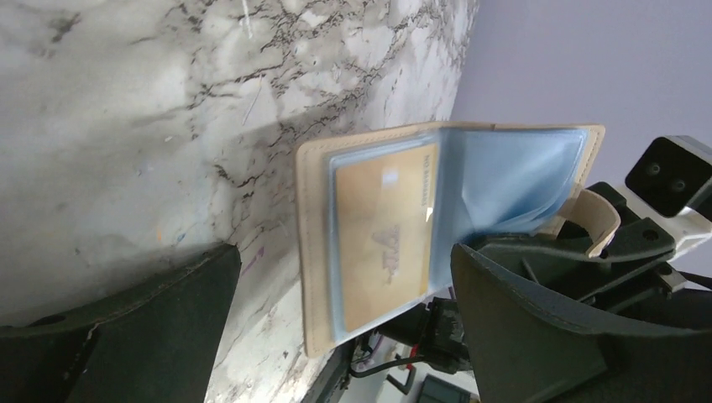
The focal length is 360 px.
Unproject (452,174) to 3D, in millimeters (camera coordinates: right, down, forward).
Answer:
(44, -15, 173)

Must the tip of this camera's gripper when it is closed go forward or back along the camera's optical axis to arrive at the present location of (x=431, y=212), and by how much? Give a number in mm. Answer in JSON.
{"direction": "forward", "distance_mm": 34}

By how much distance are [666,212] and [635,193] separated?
23 millimetres

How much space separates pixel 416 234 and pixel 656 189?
176mm

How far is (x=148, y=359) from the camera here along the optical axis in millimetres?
85

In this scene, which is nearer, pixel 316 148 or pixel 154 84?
pixel 154 84

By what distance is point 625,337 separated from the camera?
53mm

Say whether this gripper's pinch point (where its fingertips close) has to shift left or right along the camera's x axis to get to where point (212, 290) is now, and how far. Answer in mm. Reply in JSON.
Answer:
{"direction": "left", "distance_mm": 42}

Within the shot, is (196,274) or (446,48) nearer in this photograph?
(196,274)

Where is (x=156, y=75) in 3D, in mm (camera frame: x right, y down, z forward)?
(-54, -34, 95)

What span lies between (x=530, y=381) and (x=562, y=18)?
645 mm

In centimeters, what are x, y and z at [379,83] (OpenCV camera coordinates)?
(1.4, -8.6, 25.6)

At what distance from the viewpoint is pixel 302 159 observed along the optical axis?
143mm

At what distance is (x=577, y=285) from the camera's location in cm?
21.5

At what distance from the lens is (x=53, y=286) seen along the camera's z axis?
87mm

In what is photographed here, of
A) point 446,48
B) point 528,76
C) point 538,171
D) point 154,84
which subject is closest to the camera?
point 154,84

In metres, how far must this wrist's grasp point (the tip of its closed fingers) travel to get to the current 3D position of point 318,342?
0.054

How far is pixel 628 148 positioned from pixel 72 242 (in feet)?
2.353

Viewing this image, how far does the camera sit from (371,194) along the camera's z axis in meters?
0.163

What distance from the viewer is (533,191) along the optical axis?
17.9 cm

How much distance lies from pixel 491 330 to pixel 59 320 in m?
0.104

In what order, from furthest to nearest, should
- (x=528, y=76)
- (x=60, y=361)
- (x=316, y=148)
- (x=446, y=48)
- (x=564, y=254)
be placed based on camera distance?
(x=528, y=76), (x=446, y=48), (x=564, y=254), (x=316, y=148), (x=60, y=361)

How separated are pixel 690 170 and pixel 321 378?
340mm

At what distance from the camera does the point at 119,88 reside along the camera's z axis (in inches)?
3.43

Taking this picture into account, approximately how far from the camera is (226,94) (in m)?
0.121

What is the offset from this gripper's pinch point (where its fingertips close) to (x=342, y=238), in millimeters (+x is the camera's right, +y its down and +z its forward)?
(0, -4, 14)

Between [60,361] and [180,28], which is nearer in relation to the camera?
[60,361]
